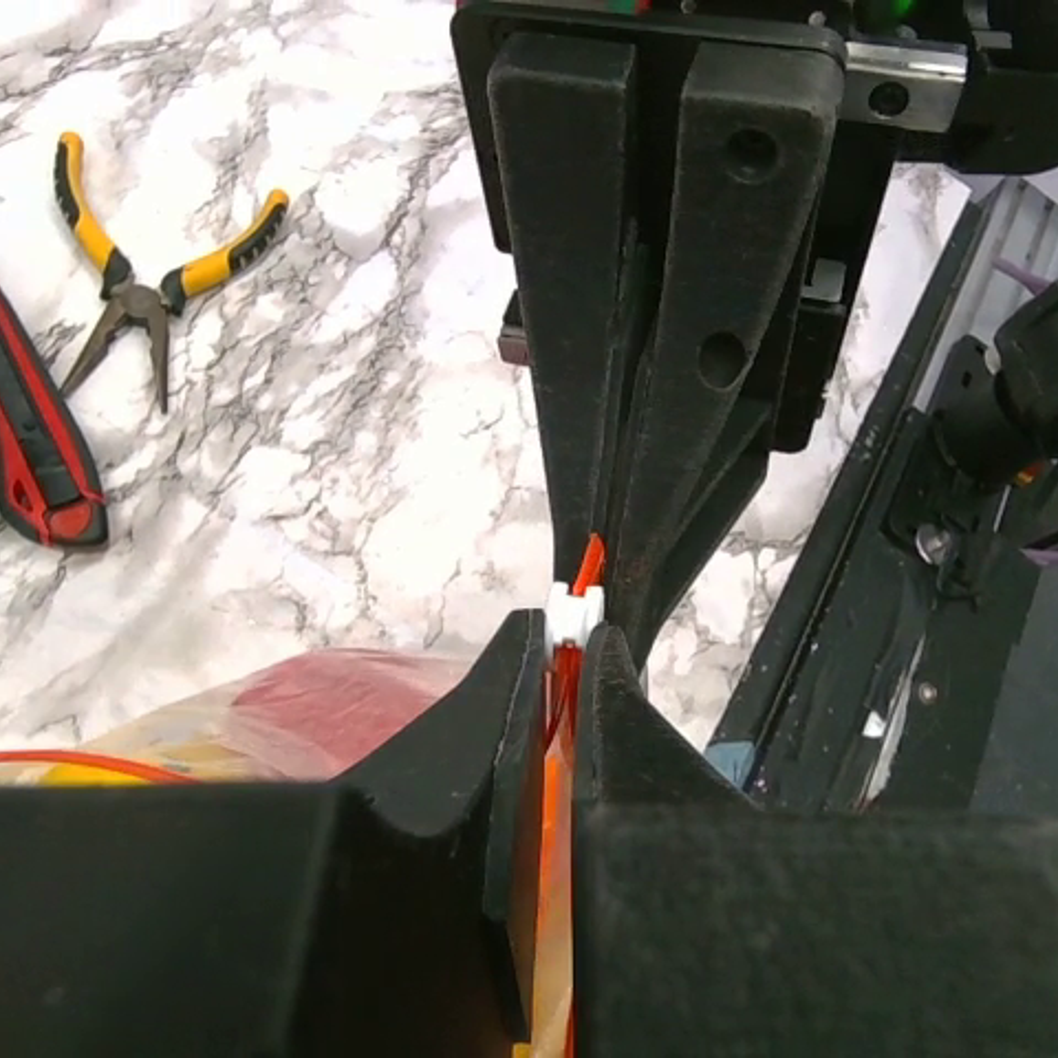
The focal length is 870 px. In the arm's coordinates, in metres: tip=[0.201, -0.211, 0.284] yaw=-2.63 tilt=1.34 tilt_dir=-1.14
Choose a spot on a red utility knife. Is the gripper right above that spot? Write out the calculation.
Red utility knife: pixel (18, 400)
Spot straight below the gripper: (389, 837)
Error right in the picture ≈ -0.184 m
Error up in the picture ≈ 0.177 m
Picture right, in the arm's axes = (cos(yaw), sin(yaw)) = (cos(-2.63), sin(-2.63)) = (-0.872, -0.490)
Picture up, in the arm's axes = (-sin(yaw), cos(yaw)) = (0.490, -0.872)
Move = error right * picture right + error up * picture up = -0.184 * (-0.872, -0.490) + 0.177 * (0.490, -0.872) = (0.247, -0.064) m
Target = tip + move = (0.201, -0.211) + (0.247, -0.064) = (0.448, -0.275) m
Distance to move = sqrt(0.247^2 + (-0.064)^2) = 0.255 m
Lined up (within 0.02 m)? 0.255 >= 0.02, so no
